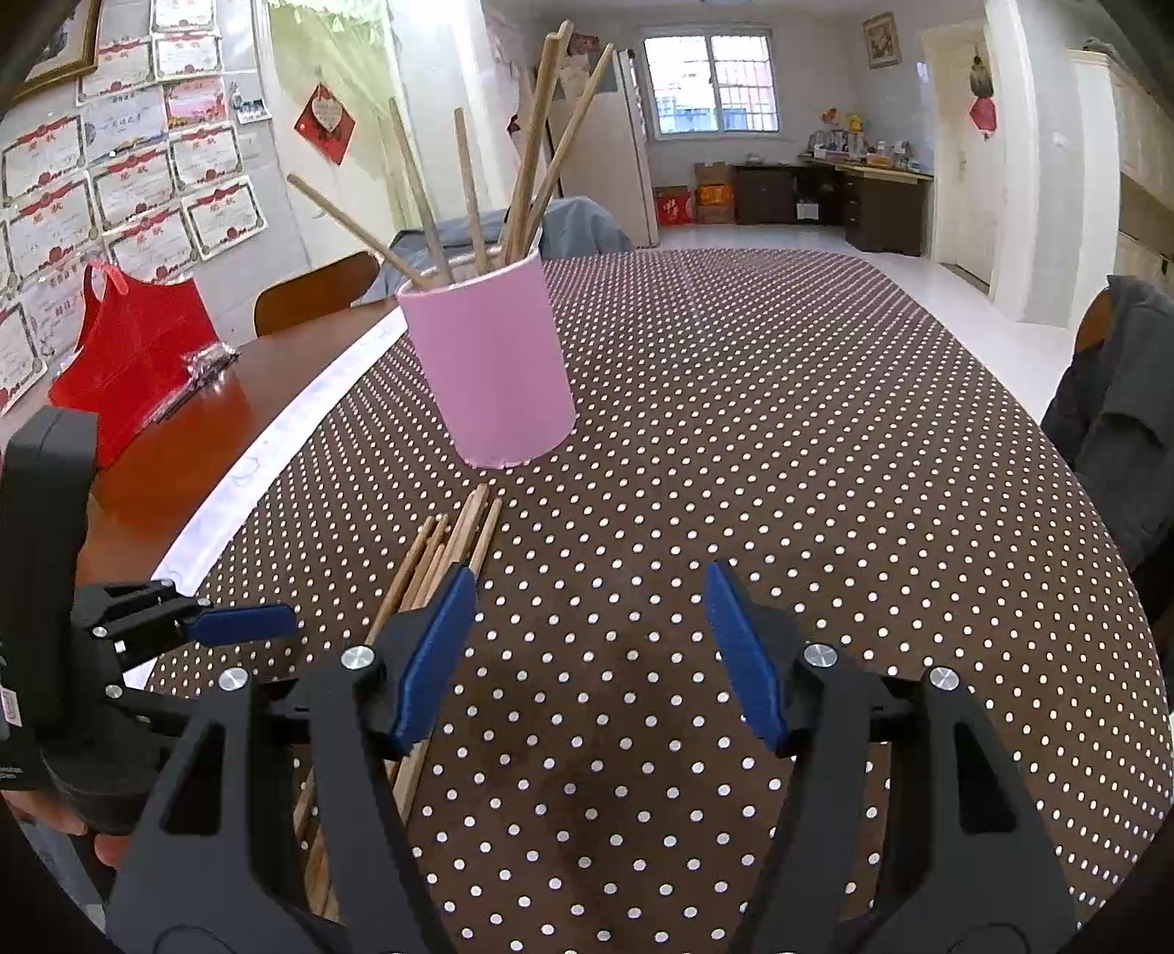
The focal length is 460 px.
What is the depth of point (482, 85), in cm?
160.4
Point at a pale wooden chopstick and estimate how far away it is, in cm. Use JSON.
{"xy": [527, 240], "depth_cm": 21.1}
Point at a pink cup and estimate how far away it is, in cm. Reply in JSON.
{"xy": [486, 346], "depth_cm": 21.2}
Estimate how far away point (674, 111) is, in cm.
347.6
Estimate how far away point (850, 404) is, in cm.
25.3
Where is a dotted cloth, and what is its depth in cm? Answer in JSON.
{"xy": [776, 412], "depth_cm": 25.8}
